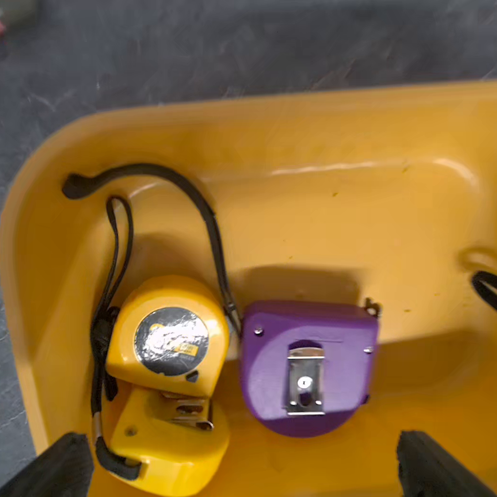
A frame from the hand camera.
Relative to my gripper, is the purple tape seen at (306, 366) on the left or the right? For the purple tape seen at (306, 366), it's right.
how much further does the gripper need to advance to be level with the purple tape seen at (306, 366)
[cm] 6.5 cm from the fingertips.
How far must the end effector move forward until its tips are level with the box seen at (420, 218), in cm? Roughly 11.9 cm.
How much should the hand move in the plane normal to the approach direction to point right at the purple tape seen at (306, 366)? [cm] It's 3.6 cm right and 2.6 cm down.
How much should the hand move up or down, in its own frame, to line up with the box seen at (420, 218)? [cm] Move the gripper 3.1 cm up.
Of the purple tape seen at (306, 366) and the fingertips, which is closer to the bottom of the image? The fingertips are nearer the bottom of the image than the purple tape seen at (306, 366).
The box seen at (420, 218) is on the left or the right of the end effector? Should be right.
